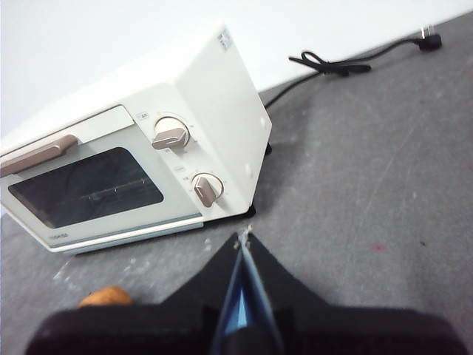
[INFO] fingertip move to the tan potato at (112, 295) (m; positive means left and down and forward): [0.137, 0.173, 0.170]
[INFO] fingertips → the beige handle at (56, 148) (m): 0.306
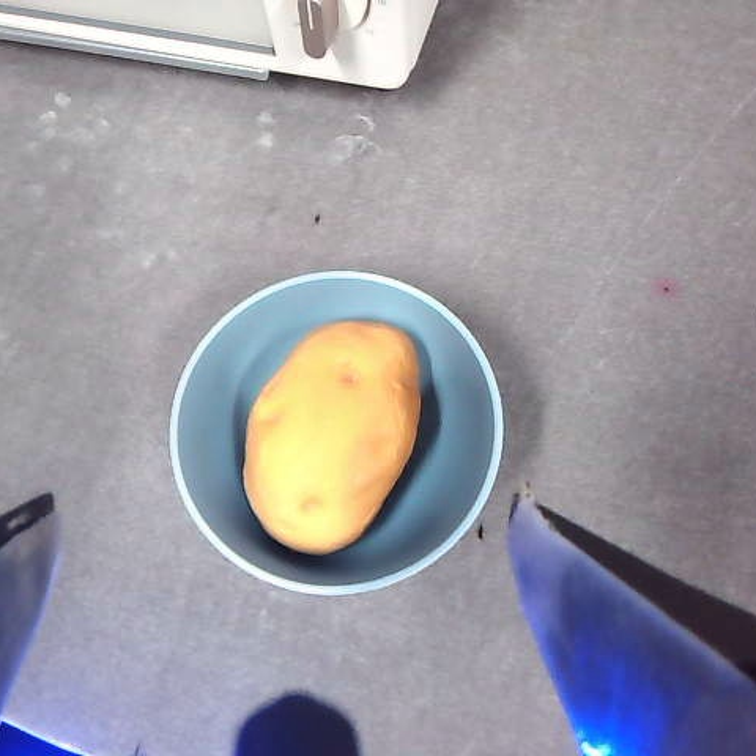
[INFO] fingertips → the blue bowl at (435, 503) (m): 0.164
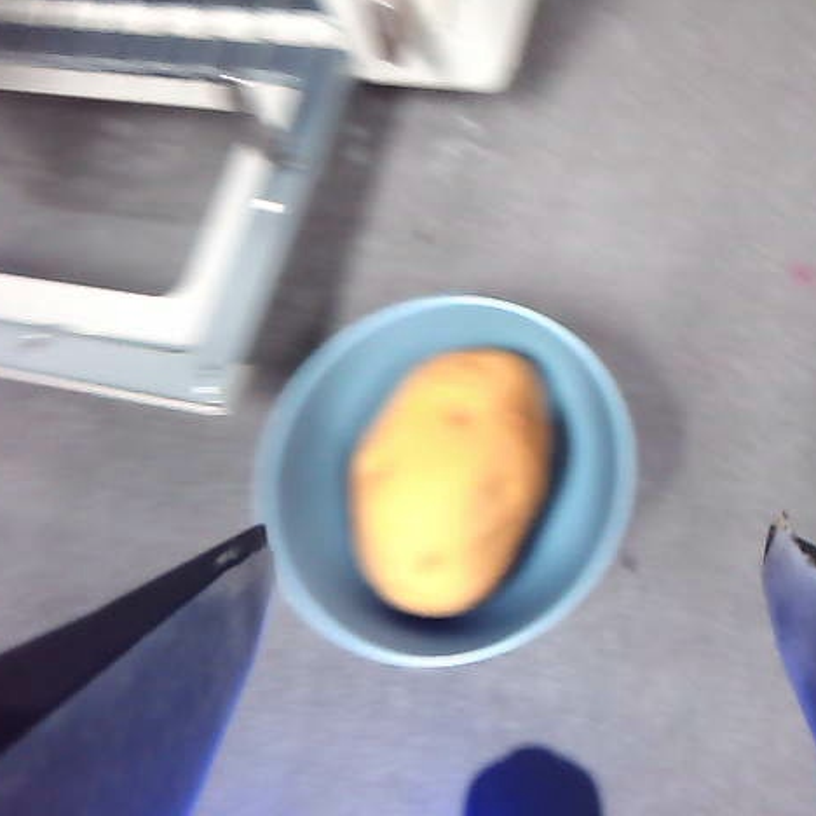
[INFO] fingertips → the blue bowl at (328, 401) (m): 0.166
